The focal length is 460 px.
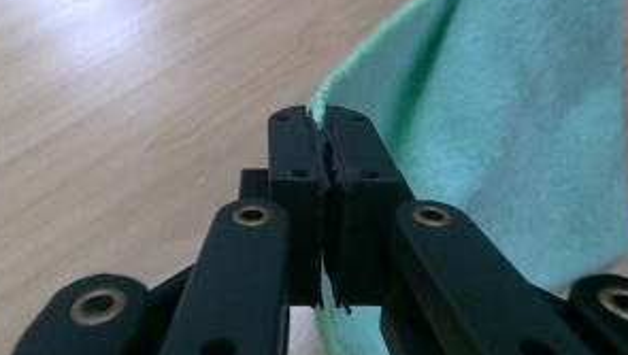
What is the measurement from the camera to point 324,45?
307 mm

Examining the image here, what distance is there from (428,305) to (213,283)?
3.0 centimetres

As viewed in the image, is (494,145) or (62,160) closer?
(494,145)

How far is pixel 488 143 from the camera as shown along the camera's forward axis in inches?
6.76

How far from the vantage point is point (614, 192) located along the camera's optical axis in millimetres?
223

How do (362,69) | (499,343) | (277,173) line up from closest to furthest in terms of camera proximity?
(499,343), (277,173), (362,69)

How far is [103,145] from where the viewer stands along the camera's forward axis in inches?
10.03

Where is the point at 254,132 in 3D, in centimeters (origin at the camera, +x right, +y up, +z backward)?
(-3.5, 2.6, -26.6)

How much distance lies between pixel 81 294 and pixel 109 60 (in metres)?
0.27

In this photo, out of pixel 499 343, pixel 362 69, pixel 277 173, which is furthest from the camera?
pixel 362 69

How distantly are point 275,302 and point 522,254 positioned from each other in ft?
0.61

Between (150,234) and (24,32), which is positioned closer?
(150,234)

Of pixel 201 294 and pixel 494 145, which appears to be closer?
pixel 201 294

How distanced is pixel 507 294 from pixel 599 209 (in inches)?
7.62

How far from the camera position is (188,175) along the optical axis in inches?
9.76

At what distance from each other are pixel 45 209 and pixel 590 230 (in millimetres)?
269

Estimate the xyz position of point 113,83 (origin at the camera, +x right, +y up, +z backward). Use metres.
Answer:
(-0.126, 0.059, -0.280)

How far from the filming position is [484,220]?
19.6 cm

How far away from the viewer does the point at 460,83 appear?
0.544 ft

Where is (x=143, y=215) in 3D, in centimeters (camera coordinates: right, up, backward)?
(-8.8, -2.0, -23.4)

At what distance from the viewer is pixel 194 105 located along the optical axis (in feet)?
0.90

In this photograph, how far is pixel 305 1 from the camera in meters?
0.33

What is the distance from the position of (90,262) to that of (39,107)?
11.3 centimetres
